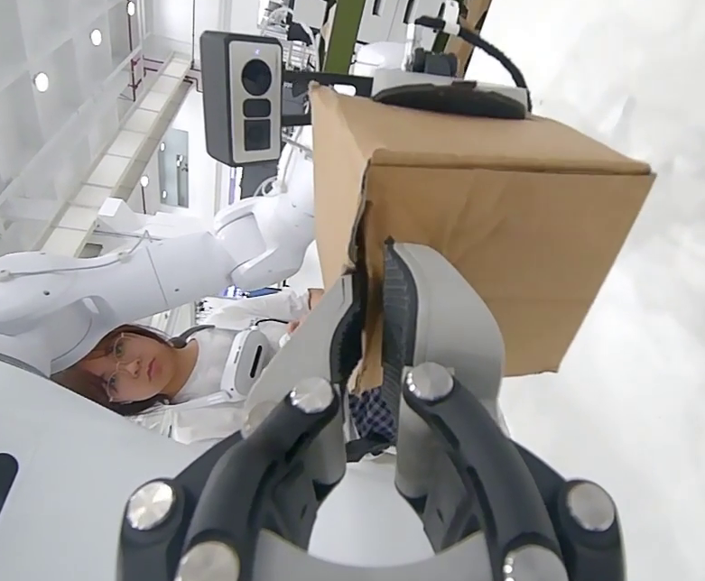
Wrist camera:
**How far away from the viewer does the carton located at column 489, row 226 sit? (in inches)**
Its depth is about 4.9 inches.

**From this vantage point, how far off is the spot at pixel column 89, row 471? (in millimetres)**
That's 377 millimetres.

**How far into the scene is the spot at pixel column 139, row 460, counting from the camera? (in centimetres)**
Roughly 41.1 centimetres.

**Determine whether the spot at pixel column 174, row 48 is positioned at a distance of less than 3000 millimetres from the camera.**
Nope.

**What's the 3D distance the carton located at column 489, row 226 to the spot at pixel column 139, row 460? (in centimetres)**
Approximately 41.1 centimetres.

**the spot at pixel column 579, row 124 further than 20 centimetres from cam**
Yep.

